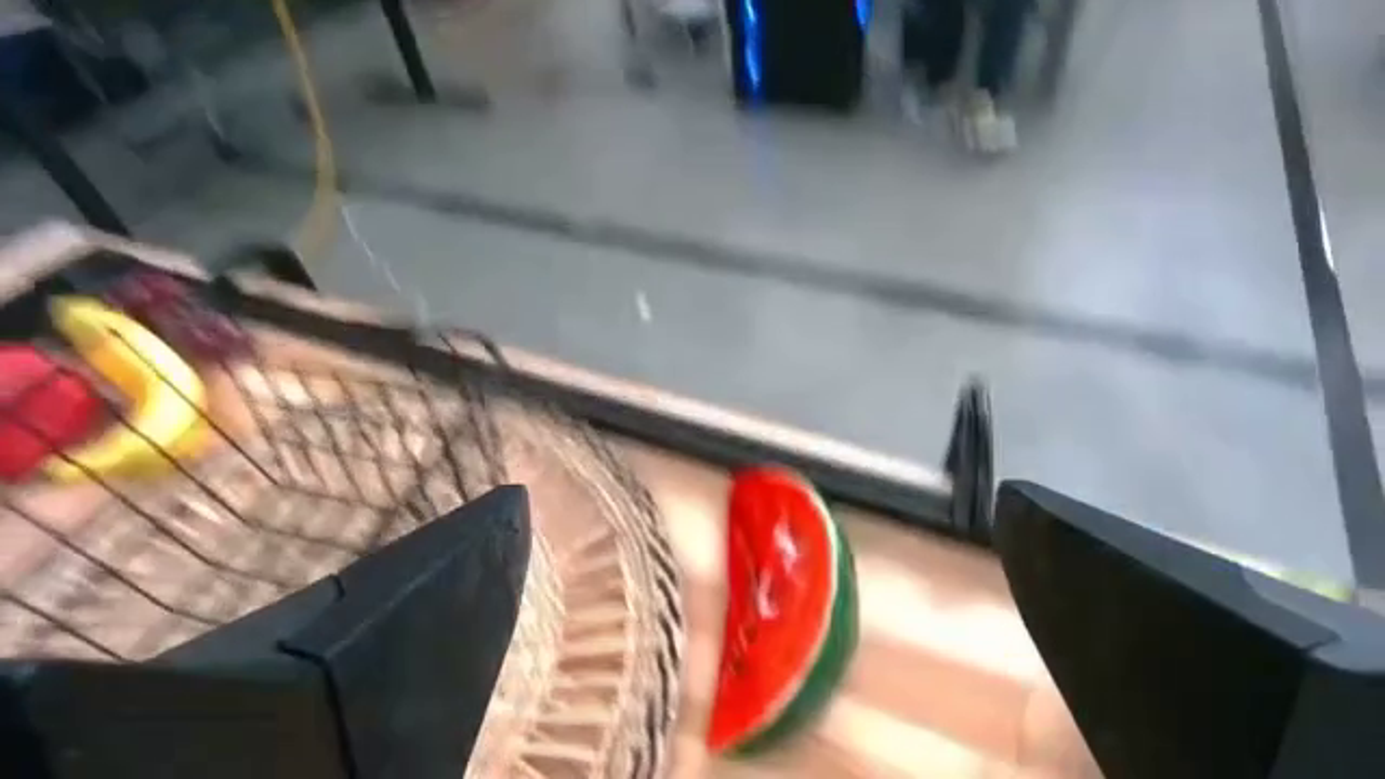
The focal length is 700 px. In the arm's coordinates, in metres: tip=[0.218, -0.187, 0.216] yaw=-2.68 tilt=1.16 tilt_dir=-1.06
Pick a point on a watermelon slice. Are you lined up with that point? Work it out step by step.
Watermelon slice: pixel (780, 585)
Where the gripper would land if lowered straight down: below the picture
Offset right in the picture ~ 0.001 m
Offset up in the picture ~ 0.106 m
Picture right, in the arm's axes = (cos(yaw), sin(yaw)) = (cos(-2.68), sin(-2.68)) = (-0.895, -0.445)
Picture up, in the arm's axes = (-sin(yaw), cos(yaw)) = (0.445, -0.895)
Move = offset right * picture right + offset up * picture up = 0.001 * (-0.895, -0.445) + 0.106 * (0.445, -0.895) = (0.046, -0.095) m
New position = tip + move = (0.218, -0.187) + (0.046, -0.095) = (0.264, -0.282) m
Length of the move = sqrt(0.046**2 + (-0.095)**2) = 0.106 m
Lined up (within 0.02 m)? 0.106 >= 0.02, so no
